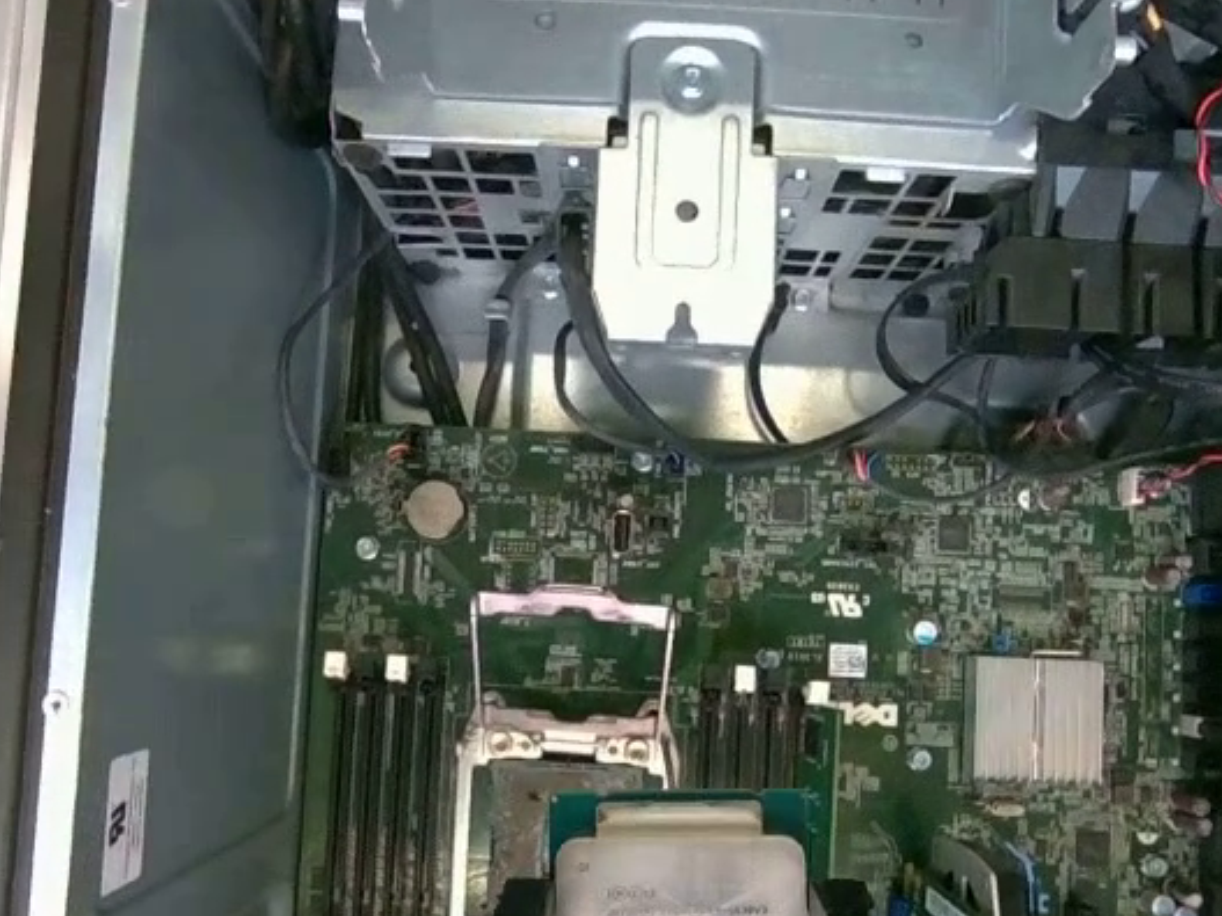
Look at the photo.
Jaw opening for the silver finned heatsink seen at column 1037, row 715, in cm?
4.6cm

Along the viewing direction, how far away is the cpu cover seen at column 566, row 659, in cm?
31.8cm

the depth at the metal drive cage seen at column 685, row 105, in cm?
24.6cm

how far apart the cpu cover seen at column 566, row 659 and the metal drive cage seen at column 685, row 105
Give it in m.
0.176m

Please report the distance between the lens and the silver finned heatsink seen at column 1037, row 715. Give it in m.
0.307m

